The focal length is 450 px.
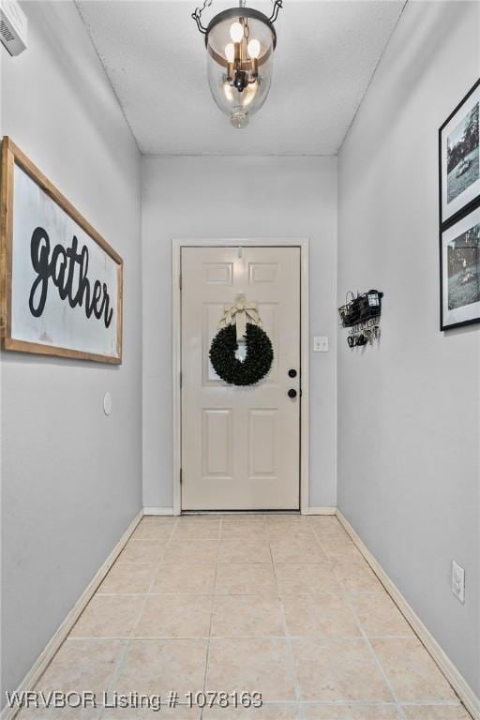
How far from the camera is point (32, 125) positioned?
158cm

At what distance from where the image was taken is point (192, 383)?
330 centimetres

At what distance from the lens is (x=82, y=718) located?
1378mm

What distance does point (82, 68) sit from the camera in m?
2.09

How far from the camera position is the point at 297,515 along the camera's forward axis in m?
3.26

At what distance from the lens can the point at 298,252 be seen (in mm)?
3312

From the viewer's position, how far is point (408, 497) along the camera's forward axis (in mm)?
1959

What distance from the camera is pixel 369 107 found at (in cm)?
256

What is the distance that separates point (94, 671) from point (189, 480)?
1731 millimetres

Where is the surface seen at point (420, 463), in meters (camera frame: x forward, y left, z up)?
(1.83, -0.73, -0.42)

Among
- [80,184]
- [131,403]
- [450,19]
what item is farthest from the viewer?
[131,403]

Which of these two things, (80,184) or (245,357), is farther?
(245,357)

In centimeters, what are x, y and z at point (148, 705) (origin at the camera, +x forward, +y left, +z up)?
(143, 29, -109)

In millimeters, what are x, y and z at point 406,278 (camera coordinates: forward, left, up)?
(2006, -738, 360)

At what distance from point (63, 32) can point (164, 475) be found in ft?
8.62

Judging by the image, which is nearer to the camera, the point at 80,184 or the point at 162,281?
the point at 80,184

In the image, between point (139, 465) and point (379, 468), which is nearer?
point (379, 468)

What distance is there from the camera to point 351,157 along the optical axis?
2.96 m

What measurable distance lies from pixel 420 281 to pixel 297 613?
1.51m

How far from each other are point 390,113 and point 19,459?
2248 mm

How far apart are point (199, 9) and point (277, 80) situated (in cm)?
65

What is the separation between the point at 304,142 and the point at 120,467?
2.49m

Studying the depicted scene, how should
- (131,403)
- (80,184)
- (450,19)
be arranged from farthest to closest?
1. (131,403)
2. (80,184)
3. (450,19)
